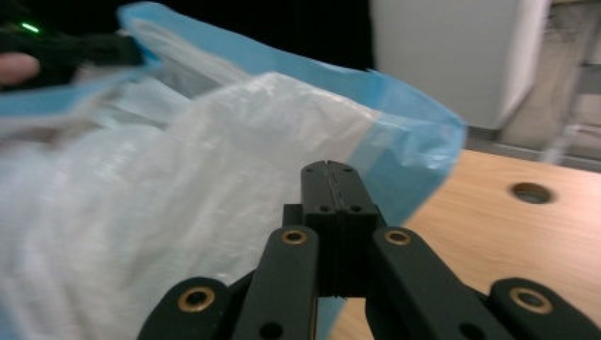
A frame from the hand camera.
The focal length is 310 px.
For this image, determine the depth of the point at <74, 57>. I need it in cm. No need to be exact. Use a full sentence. From the lens, the point at <74, 57> is about 24cm away.
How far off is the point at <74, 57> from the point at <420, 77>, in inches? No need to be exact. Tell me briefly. Straight-line distance, the point at <420, 77> to the point at <74, 57>: 72in.
